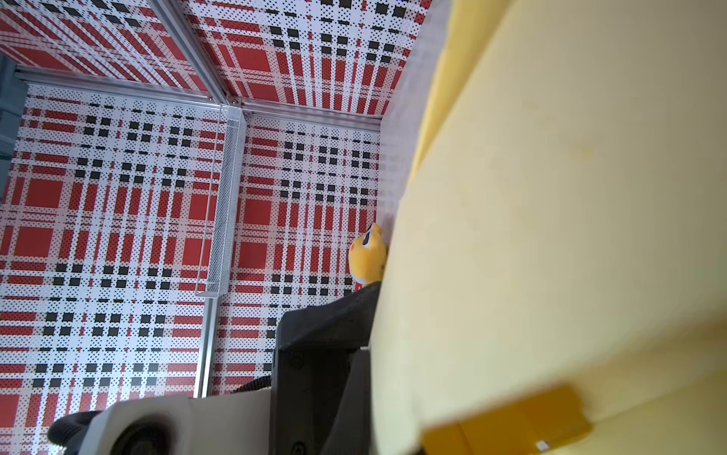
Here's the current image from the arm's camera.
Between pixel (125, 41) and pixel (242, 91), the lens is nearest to pixel (125, 41).
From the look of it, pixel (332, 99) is 29 in from the camera.
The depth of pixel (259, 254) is 28 in.
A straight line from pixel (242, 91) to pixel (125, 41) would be 9 in long.
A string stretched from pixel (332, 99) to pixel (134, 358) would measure 32 in.
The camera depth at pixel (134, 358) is 25 in.
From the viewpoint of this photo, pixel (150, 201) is 27 in away.
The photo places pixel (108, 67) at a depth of 25 in.
